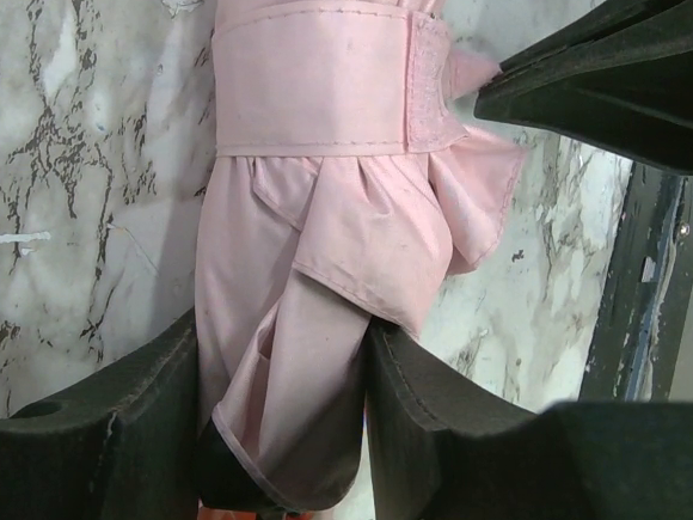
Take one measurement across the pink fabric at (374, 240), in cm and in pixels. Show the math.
Physical size ≈ 7.1 cm
Endpoints: (197, 240), (498, 240)
Size in the image = 498 - 197 = 301 px
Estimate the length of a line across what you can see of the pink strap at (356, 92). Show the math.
Physical size ≈ 2.9 cm
Endpoints: (356, 1), (356, 156)
Size in the image = 156 - 1 = 155 px
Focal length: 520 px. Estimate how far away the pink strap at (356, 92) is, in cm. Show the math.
Depth = focal length · physical size / size in the image = 520 · 2.9 / 155 = 9.7 cm
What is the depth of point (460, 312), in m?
0.22
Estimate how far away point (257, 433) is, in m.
0.10
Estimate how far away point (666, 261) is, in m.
0.35
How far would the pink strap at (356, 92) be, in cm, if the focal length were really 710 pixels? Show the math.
Depth = focal length · physical size / size in the image = 710 · 2.9 / 155 = 13.3 cm
